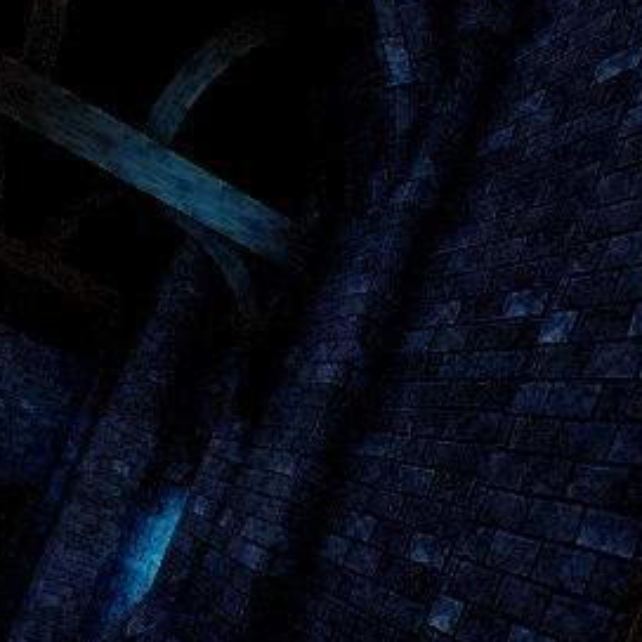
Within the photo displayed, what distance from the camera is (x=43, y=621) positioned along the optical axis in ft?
33.6

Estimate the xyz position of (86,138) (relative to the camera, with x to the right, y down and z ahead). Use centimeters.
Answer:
(-184, -136, 600)

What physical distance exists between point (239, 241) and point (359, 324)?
1413 mm

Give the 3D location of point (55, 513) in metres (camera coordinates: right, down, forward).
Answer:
(-4.84, 3.51, 12.87)

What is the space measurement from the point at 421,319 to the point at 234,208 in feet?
6.42

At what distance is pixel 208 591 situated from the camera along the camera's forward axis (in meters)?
5.68

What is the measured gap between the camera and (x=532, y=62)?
6028mm

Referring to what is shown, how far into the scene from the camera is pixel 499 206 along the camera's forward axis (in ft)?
17.9

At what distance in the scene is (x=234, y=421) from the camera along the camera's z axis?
6838 millimetres

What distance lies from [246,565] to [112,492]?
245 inches

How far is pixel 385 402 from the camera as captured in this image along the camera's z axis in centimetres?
544

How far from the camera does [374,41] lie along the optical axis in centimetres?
629

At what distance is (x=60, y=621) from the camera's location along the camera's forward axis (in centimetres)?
1036

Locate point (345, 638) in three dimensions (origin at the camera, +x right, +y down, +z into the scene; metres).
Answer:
(0.16, 1.99, 4.49)

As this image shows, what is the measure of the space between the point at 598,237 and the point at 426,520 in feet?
5.75

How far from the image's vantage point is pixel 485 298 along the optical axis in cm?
508

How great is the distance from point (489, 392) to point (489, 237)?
49.2 inches

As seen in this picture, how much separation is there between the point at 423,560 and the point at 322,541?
1129 millimetres
